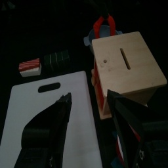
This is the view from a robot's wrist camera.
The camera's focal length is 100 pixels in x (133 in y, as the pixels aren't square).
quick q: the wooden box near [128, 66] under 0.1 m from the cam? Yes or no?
No

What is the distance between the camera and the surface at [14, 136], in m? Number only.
0.268

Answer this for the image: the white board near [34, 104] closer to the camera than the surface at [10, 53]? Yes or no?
Yes

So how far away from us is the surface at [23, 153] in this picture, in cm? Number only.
6.8

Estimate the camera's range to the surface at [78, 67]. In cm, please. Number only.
36.4

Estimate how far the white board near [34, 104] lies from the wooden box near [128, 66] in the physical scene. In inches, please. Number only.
10.6

